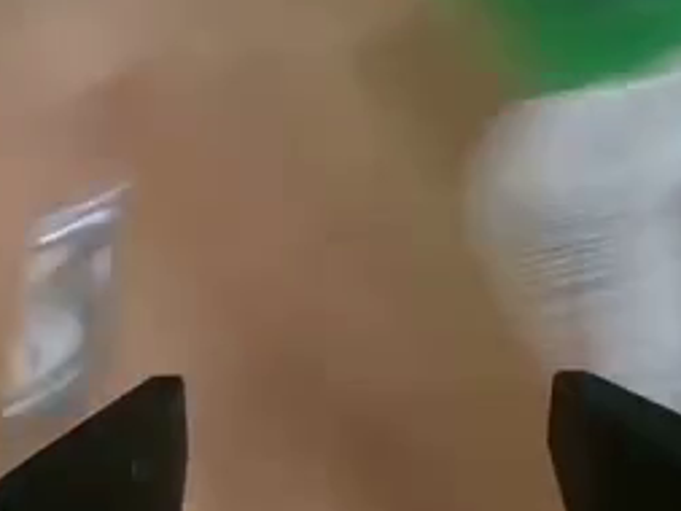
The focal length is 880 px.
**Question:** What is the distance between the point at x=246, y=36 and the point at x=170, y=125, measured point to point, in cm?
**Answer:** 3.8 cm

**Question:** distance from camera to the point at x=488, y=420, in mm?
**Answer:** 256 mm

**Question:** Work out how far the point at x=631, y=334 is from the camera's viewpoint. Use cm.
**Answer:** 24.9 cm

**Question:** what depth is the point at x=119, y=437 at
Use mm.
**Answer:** 84 mm

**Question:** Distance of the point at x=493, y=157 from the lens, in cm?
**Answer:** 26.8 cm

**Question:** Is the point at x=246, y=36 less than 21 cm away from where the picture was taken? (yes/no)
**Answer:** no

